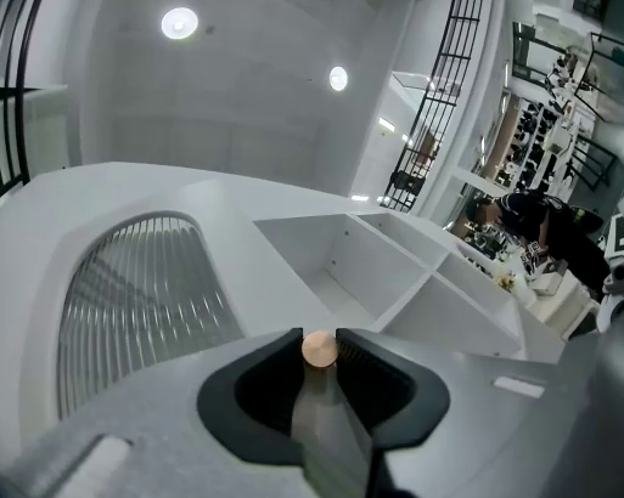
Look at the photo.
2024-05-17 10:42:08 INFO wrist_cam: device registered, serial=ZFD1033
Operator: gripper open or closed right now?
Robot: Closed on a round-ended piece
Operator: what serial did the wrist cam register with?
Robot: ZFD1033
Operator: The spot at pixel <464, 124> and the spot at pixel <371, 310>: which one is nearer to the camera?
Robot: the spot at pixel <371, 310>
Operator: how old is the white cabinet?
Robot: Can't tell from the photo
Operator: i need the depth for the small round knob near <319, 349>
Robot: 0.09 meters
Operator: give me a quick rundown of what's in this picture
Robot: A gripper's black fingers hold a copper-coloured round-ended piece in front of a white cabinet with a ribbed panel and open compartments, with a person in dark clothes and a busy room off to the right.
